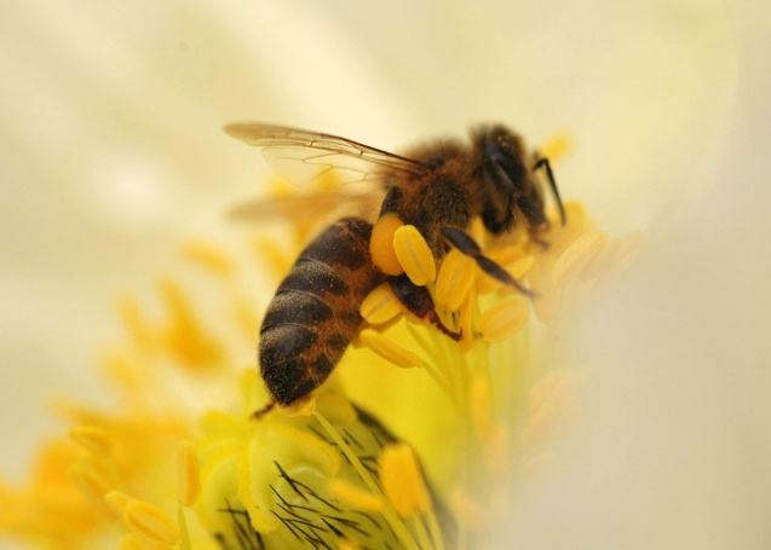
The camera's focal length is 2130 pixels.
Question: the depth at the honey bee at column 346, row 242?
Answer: about 71 millimetres

